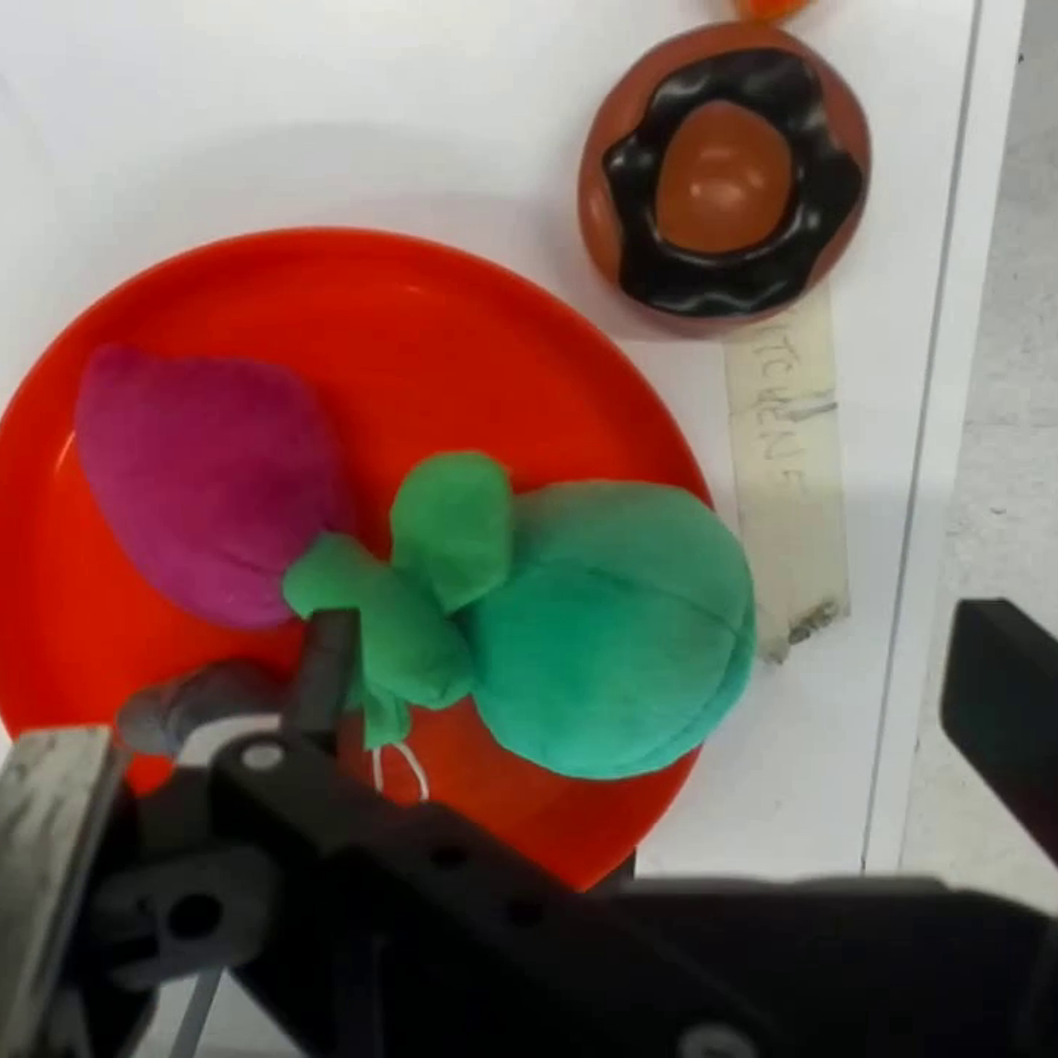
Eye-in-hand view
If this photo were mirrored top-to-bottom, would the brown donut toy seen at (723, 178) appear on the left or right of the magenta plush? Right.
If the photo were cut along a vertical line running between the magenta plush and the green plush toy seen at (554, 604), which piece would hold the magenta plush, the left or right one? Left.
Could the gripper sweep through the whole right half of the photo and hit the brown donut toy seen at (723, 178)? Yes.
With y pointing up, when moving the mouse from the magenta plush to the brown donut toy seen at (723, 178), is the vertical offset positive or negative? Positive.
